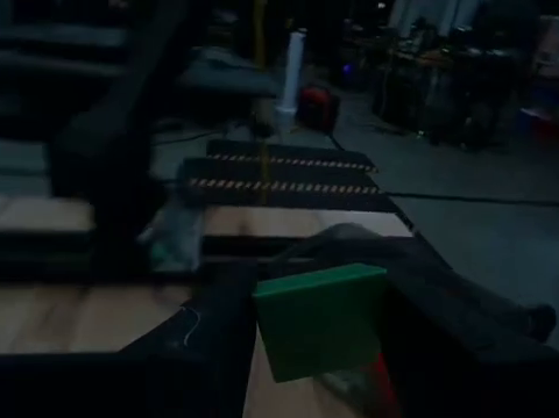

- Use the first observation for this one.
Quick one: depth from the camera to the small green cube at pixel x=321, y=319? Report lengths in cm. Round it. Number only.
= 9
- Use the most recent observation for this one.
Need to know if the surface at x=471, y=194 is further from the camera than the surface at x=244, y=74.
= yes
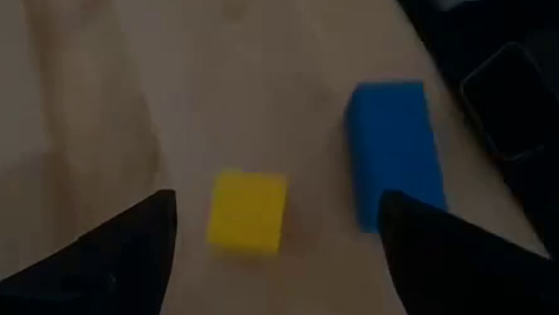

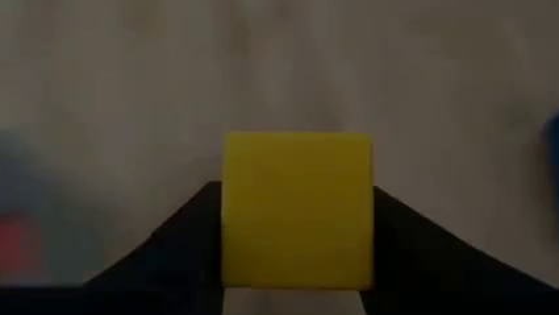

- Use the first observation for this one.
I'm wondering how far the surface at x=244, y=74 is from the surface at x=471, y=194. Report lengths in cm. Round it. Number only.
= 284
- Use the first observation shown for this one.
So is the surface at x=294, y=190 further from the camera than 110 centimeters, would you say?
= yes
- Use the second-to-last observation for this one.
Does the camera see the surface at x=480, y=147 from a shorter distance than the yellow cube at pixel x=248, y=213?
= no
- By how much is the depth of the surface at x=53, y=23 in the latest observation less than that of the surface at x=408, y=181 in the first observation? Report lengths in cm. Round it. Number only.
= 286
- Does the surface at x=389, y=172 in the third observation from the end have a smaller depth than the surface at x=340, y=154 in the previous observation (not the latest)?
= no
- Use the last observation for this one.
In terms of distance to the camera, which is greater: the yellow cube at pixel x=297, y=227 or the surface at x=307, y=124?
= surface at x=307, y=124
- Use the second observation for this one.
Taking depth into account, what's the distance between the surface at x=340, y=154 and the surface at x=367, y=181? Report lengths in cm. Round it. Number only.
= 3
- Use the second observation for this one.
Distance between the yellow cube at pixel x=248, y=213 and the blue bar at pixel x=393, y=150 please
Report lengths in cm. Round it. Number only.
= 7
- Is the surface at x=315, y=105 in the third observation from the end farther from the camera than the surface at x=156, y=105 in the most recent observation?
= yes
